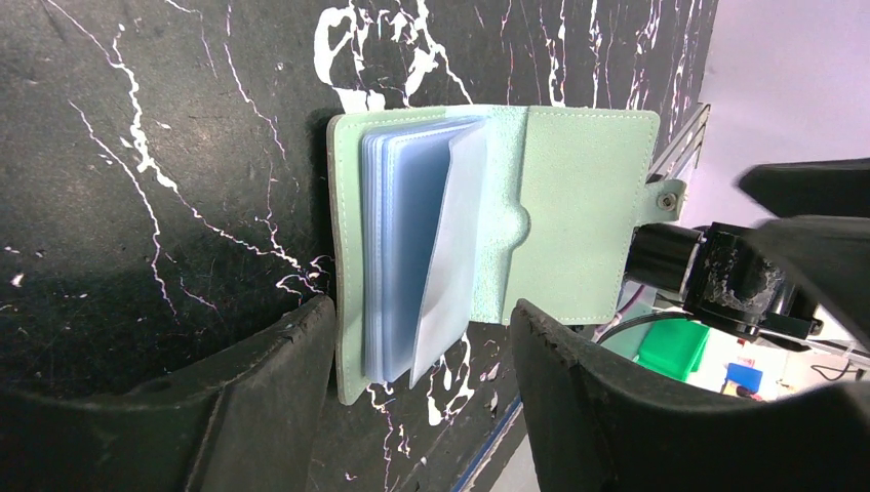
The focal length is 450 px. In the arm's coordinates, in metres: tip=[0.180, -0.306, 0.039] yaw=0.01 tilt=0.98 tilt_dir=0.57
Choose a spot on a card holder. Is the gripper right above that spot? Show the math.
Card holder: pixel (566, 197)
Where the gripper would land: (403, 296)
Offset right in the picture: about 0.081 m
Offset up in the picture: about 0.020 m
Picture right, in the arm's axes = (cos(yaw), sin(yaw)) = (cos(0.01), sin(0.01)) = (1.000, 0.010)
Picture up, in the arm's axes = (-sin(yaw), cos(yaw)) = (-0.010, 1.000)
Move = offset right * picture right + offset up * picture up = 0.081 * (1.000, 0.010) + 0.020 * (-0.010, 1.000) = (0.081, 0.021) m
Target = tip + move = (0.180, -0.306) + (0.081, 0.021) = (0.261, -0.285) m
Length of the move = sqrt(0.081^2 + 0.021^2) = 0.084 m
Lined up (within 0.02 m)? 0.084 >= 0.02, so no
